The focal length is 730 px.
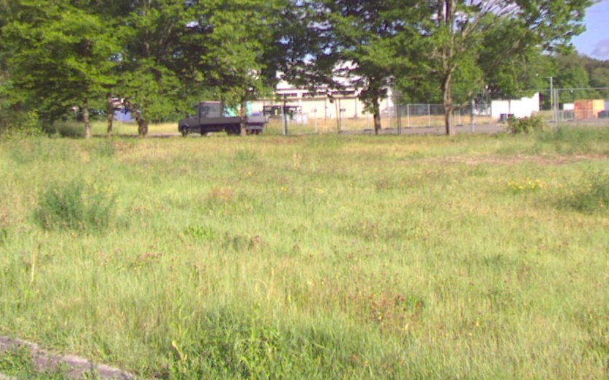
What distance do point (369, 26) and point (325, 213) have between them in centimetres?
1836

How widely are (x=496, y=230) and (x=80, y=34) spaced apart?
25451mm

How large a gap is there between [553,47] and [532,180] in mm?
15570

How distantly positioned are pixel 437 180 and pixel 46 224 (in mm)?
7340

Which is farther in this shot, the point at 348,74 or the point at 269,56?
the point at 269,56

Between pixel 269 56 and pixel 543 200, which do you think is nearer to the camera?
pixel 543 200

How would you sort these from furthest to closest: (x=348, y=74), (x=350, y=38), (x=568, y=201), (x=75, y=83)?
(x=75, y=83)
(x=348, y=74)
(x=350, y=38)
(x=568, y=201)

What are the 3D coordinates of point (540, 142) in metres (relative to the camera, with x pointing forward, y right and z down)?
(23.33, 7.35, -1.49)

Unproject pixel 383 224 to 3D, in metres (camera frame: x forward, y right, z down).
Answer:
(8.24, 0.86, 0.36)

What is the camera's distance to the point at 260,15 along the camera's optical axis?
1241 inches

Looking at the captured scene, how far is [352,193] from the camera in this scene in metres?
11.7

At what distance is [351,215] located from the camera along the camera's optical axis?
959 centimetres

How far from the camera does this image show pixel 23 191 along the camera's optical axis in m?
11.2

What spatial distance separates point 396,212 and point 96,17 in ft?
97.4

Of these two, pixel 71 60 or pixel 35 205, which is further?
pixel 71 60

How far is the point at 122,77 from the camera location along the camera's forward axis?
34.2 meters

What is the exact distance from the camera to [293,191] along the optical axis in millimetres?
12358

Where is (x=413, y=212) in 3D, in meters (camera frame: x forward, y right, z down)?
(9.86, 1.43, 0.27)

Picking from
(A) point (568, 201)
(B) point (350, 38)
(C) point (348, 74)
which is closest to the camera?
(A) point (568, 201)

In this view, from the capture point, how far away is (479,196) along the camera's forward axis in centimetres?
1185

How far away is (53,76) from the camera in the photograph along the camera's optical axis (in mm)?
33181

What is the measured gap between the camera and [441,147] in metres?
23.7

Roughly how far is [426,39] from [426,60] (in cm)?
93
